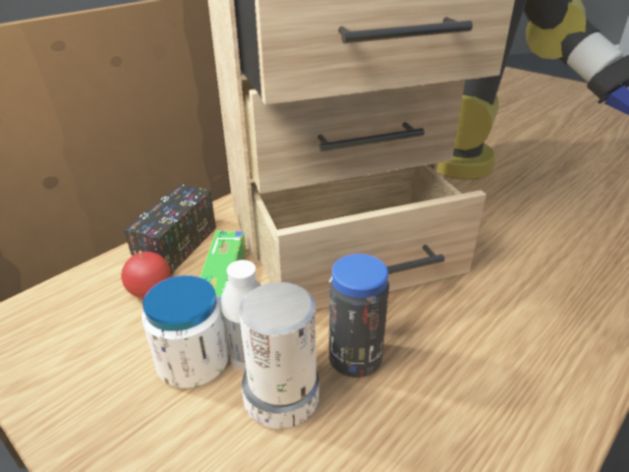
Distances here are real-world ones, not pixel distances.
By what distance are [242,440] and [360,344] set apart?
0.160 m

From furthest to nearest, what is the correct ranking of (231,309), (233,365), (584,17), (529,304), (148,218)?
(584,17) > (148,218) > (529,304) > (233,365) > (231,309)

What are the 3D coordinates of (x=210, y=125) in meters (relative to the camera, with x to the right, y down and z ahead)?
(-0.254, -0.271, 1.217)

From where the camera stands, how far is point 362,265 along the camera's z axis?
1.762 feet

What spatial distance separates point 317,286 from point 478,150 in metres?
0.517

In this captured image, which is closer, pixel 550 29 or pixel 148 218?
pixel 148 218

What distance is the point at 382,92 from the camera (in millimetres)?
629

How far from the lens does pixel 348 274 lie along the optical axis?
0.525m

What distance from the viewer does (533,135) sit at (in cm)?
116.2

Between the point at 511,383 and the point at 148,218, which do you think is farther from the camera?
the point at 148,218

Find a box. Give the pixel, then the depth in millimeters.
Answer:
[174, 225], 731 millimeters

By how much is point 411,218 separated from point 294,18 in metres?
0.287

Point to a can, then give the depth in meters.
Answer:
[279, 341], 0.460 meters

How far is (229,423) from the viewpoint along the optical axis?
0.540 meters

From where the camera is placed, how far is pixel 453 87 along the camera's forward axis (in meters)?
0.659

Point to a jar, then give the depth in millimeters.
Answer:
(185, 330), 529 millimeters

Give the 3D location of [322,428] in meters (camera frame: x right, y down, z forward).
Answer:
(0.009, 0.206, 0.534)

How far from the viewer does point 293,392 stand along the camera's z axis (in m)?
0.506

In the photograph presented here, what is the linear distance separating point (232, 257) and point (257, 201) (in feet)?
0.303

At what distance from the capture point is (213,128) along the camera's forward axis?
1.227 metres
